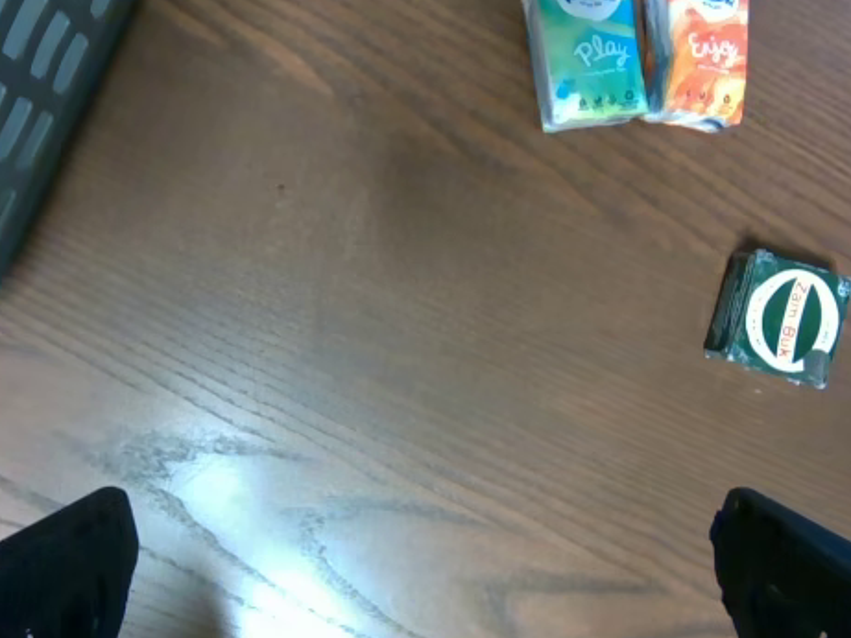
The left-right offset of the packet @ (582, 13) with respect to the end effector is 8.1 cm to the right.
In the gripper's camera frame, the direction toward the packet @ (582, 13) is up.
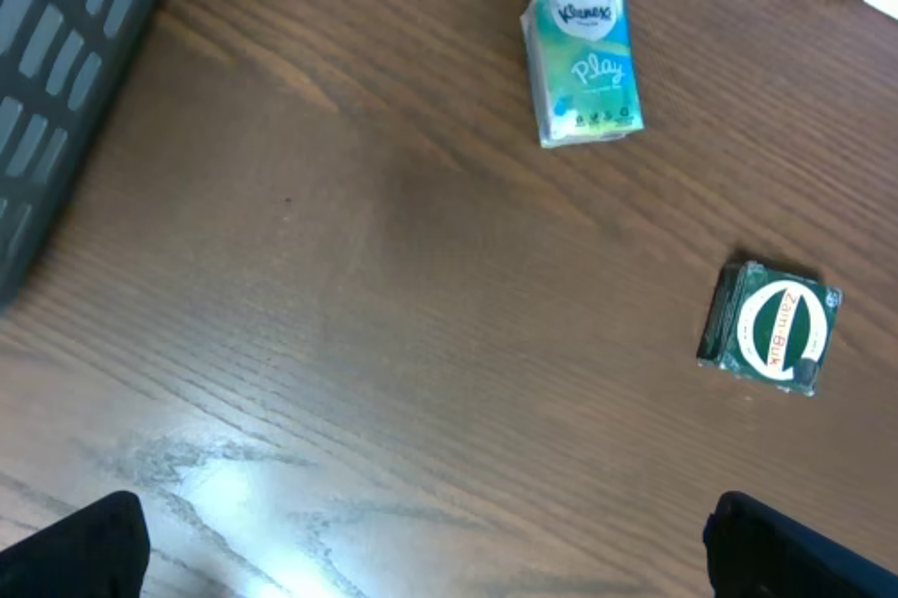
The left-right offset of the green packet @ (582, 74) with respect to the end effector is 8.3 cm to the right.
In the gripper's camera frame, the direction toward the green packet @ (582, 74) is up.
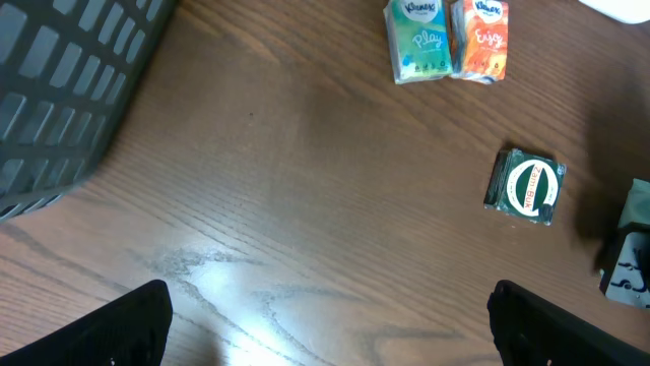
The left-right offset of the green Kleenex pack @ (416, 19) with respect to the end effector is 8.2 cm to the right.
In the gripper's camera frame, the direction toward the green Kleenex pack @ (416, 19) is up.
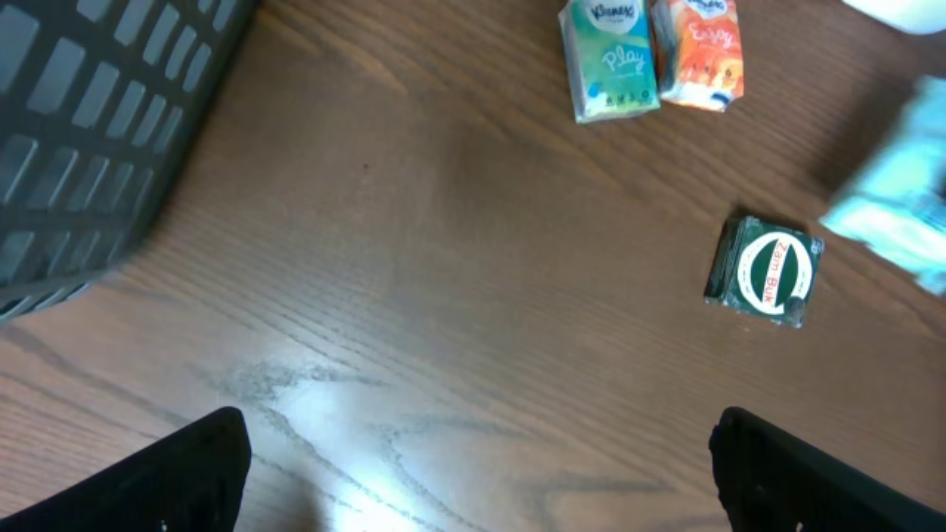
The left-right offset of the green Kleenex pack @ (606, 31) with respect to the end effector is 8.2 cm to the right.
In the gripper's camera frame, the direction toward the green Kleenex pack @ (606, 31) is up.
